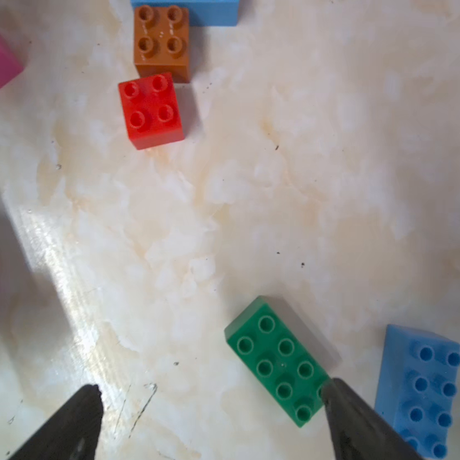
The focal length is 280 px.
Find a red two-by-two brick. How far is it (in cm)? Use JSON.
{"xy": [149, 101], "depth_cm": 16.3}
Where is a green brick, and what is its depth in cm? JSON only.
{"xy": [260, 338], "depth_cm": 16.2}
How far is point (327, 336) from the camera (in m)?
0.183
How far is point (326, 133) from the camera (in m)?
0.185
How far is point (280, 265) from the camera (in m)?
0.182
